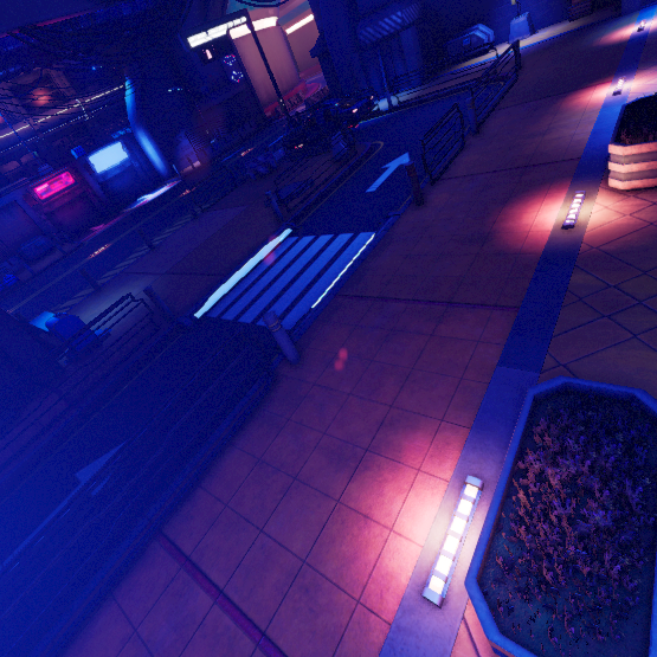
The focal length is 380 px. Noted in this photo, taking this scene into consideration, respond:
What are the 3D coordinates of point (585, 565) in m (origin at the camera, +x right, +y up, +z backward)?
(1.68, -1.55, -2.64)

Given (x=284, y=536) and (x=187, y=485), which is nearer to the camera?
(x=284, y=536)

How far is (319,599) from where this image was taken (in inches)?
150

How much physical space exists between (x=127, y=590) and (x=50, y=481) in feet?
12.4

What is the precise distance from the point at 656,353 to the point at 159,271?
13.8 m

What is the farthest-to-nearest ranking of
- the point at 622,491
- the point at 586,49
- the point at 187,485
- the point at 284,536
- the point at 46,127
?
the point at 46,127
the point at 586,49
the point at 187,485
the point at 284,536
the point at 622,491

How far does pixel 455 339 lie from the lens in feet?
18.7

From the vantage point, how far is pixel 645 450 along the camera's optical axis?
9.80 feet

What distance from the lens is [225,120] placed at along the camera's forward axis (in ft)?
109

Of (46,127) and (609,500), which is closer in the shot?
(609,500)

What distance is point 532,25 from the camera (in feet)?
64.1

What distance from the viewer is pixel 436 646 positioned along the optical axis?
3.23 metres

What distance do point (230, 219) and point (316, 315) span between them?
968 cm

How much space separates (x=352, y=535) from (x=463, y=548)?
1118 mm

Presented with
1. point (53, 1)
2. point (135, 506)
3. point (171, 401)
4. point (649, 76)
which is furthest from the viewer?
point (53, 1)

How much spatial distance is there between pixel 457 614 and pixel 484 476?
126 centimetres

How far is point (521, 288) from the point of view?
19.6 ft

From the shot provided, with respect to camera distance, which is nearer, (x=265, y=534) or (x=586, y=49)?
(x=265, y=534)

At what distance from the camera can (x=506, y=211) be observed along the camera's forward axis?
7806 millimetres

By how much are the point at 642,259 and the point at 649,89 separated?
731cm

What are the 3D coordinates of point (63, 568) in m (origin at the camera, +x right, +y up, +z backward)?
(-3.84, -3.46, -5.46)

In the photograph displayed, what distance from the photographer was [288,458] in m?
5.20

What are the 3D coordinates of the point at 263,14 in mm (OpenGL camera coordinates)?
(-6909, 33136, -38210)
